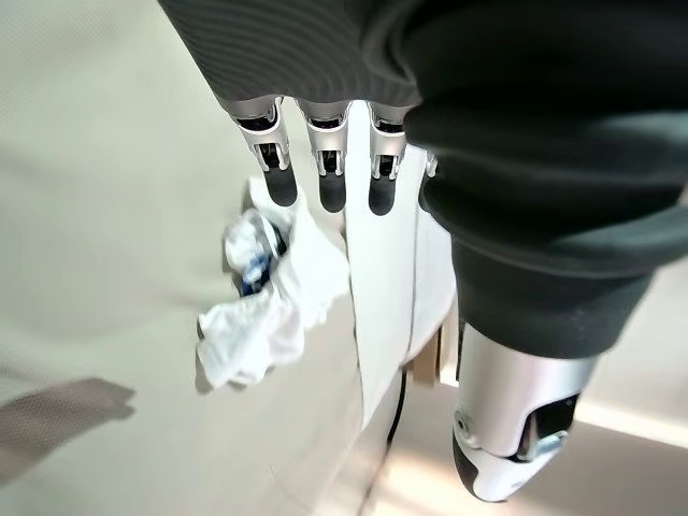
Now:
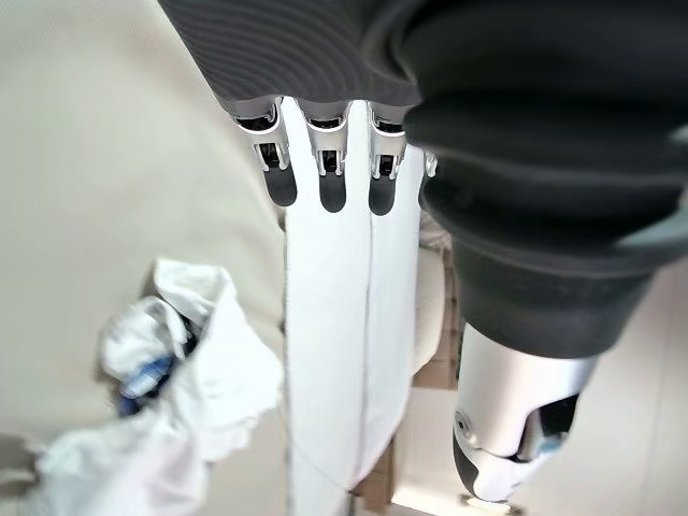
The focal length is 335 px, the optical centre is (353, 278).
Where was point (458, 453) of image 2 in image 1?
on the gripper
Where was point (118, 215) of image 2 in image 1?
[219, 145]
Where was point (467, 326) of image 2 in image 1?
on the gripper
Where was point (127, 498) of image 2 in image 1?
[257, 346]
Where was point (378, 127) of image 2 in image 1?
on the gripper
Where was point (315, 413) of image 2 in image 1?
[373, 302]
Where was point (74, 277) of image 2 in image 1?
[200, 198]
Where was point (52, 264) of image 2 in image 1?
[186, 189]
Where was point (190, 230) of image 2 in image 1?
hidden
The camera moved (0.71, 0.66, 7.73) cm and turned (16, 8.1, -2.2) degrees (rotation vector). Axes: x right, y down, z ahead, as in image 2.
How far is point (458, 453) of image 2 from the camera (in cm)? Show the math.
In image 1: it moves with the camera, so can't triangulate
Depth ~ 8.3 cm
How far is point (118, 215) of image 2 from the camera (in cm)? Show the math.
In image 1: (219, 145)
Lens distortion: small
Without the rotation = (219, 145) rotated by (-16, -8.1, 2.2) degrees = (176, 234)
Disparity in x = 176 - 118 = 58 px
Pixels from centre = 176 - 353 = -177 px
Depth = (focal length * move right - pixels from centre * move ahead) / disparity = (335 * 0.71 - (-177) * 7.73) / 58 = (237.85 - (-1368.21)) / 58 = 1606.06 / 58 = 27.7 cm
